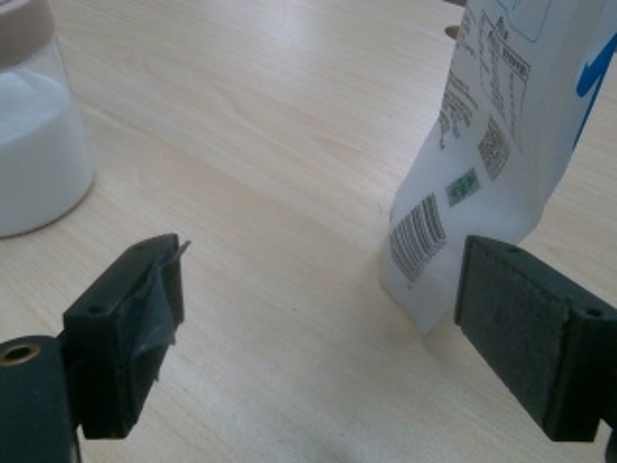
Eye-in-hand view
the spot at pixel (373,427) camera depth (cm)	14.8
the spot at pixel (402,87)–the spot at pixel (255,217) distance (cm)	18.8
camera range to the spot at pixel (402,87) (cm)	33.2
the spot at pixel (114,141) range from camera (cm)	24.1
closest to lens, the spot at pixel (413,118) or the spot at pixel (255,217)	spot at pixel (255,217)
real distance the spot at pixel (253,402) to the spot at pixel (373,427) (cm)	4.3
